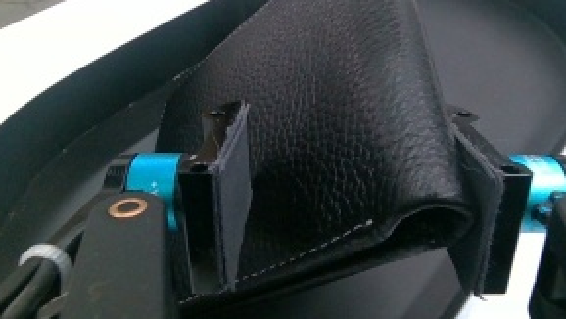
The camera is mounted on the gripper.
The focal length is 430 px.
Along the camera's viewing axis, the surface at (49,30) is 0.25m out.
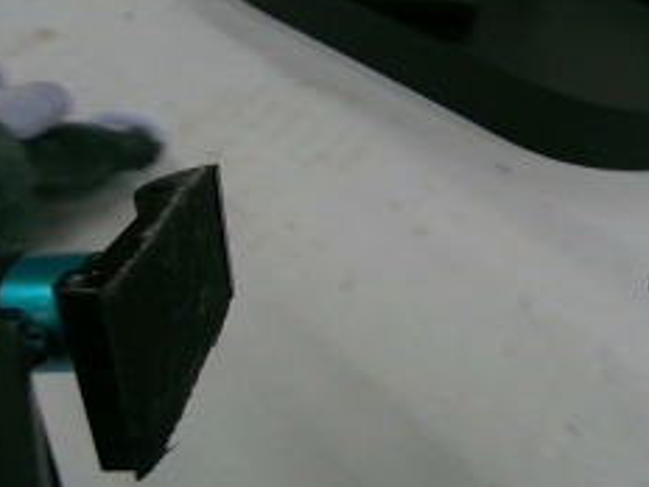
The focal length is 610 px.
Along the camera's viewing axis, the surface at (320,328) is 0.19m out.
